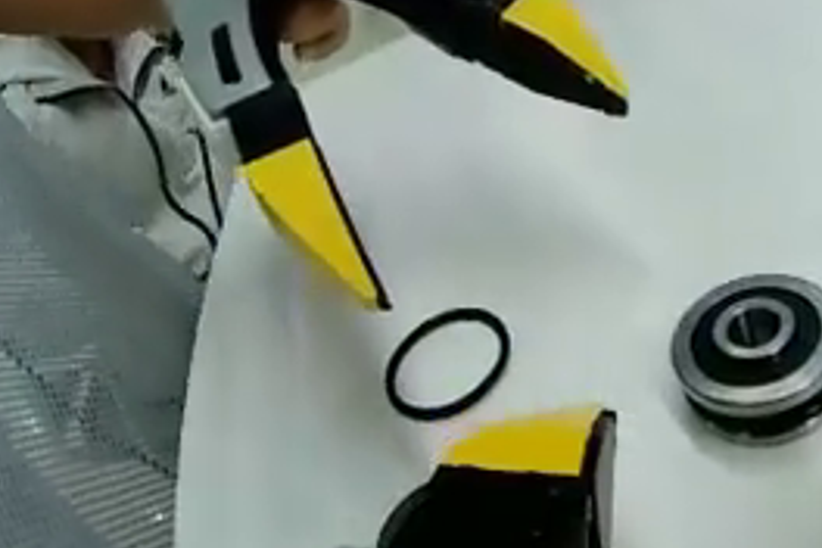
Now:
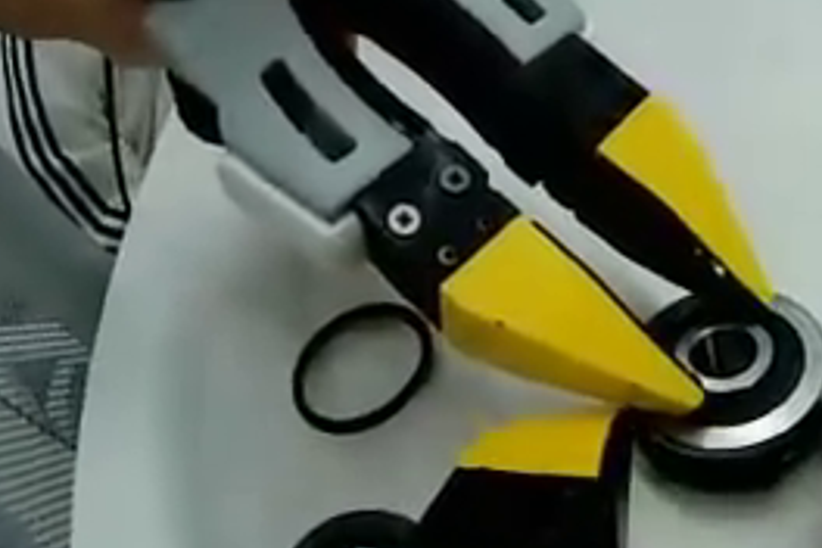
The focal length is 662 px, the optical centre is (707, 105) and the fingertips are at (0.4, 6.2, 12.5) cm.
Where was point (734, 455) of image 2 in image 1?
[761, 411]
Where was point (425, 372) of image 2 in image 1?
[503, 364]
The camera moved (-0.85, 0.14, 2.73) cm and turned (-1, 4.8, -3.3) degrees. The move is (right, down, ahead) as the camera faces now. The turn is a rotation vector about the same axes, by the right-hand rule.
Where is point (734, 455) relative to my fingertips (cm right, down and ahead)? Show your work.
Same point in image 1: (761, 411)
Lens distortion: too large to triangulate
Depth by eye ~ 10.7 cm
Right of the camera ~ 0.5 cm
Down from the camera ~ 6.3 cm
From the fingertips = (right, down, depth) - fingertips = (0.5, 6.3, 10.7) - (0.4, 6.2, 12.5) = (0.1, 0.1, -1.8) cm
Would the fingertips close on that exact spot? yes
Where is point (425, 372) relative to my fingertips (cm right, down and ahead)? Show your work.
Same point in image 1: (503, 364)
Lens distortion: too large to triangulate
Depth by eye ~ 14.6 cm
Right of the camera ~ -7.1 cm
Down from the camera ~ 6.7 cm
From the fingertips = (right, down, depth) - fingertips = (-7.1, 6.7, 14.6) - (0.4, 6.2, 12.5) = (-7.5, 0.5, 2.1) cm
Would the fingertips close on that exact spot? no
